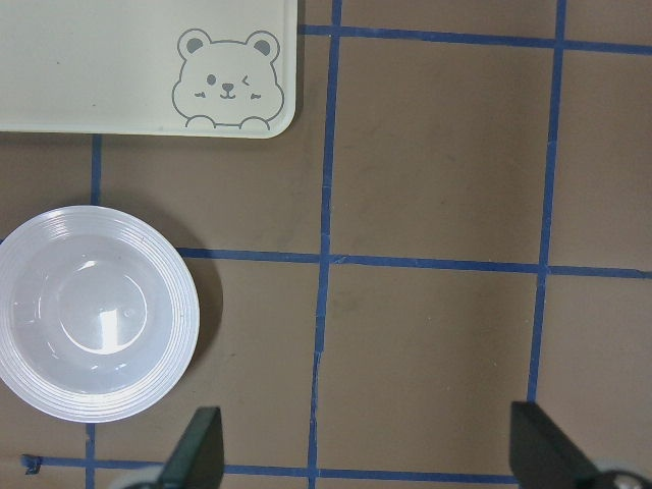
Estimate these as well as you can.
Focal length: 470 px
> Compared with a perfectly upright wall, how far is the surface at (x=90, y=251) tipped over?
63°
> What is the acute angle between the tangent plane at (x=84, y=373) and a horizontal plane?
28°
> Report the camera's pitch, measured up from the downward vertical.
4°
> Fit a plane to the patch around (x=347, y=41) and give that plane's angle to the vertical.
90°
